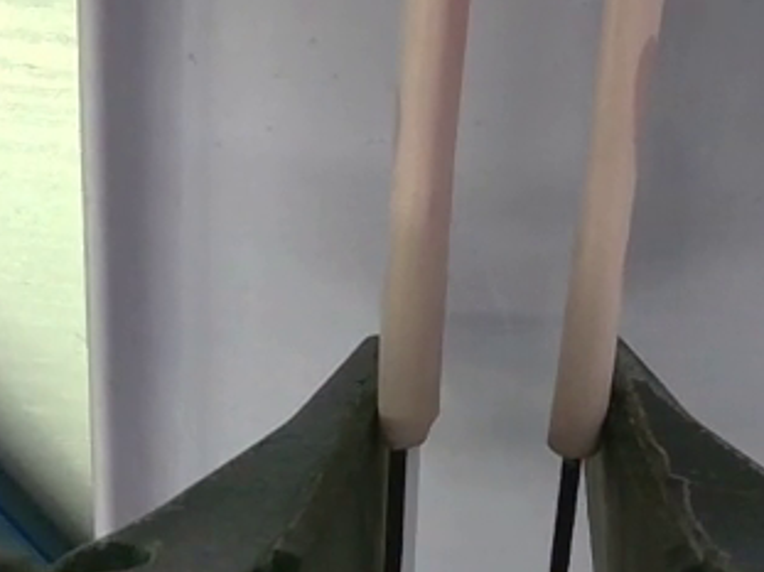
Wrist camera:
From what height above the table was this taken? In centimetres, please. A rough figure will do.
14 cm

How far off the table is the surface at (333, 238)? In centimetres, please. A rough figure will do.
0 cm

